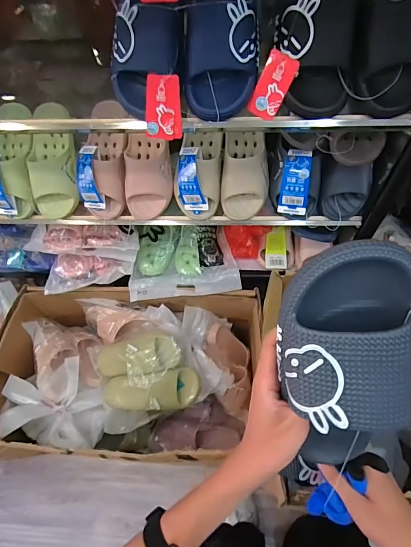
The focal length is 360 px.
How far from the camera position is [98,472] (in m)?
1.477

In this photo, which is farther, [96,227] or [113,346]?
[113,346]

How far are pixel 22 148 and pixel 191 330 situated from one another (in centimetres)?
65.3

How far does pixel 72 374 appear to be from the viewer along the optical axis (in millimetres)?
990

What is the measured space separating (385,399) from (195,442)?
86.2 centimetres

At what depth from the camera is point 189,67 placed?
53.1cm

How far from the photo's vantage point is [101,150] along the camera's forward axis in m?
0.798

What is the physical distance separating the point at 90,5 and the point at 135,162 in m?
0.400

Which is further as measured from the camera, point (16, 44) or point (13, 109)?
point (16, 44)

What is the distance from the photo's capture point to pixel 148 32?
518 millimetres

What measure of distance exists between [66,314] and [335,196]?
0.881m

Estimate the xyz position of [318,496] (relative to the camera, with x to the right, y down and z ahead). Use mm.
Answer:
(149, 295, 471)

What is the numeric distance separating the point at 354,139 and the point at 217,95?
0.308m

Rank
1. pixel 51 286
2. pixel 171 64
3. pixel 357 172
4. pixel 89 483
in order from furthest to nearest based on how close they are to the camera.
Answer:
pixel 89 483, pixel 51 286, pixel 357 172, pixel 171 64

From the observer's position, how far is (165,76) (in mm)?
529

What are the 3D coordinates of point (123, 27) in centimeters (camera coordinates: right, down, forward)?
(-11.9, -35.8, 51.9)

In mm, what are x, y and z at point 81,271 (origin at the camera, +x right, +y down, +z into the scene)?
(-342, -7, 989)

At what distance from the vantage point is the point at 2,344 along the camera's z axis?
0.960 metres

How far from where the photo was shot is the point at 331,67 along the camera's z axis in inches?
20.53

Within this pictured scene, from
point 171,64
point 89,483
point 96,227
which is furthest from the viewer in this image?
point 89,483

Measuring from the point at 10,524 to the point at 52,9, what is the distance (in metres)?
1.719

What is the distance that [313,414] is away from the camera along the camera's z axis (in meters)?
0.309
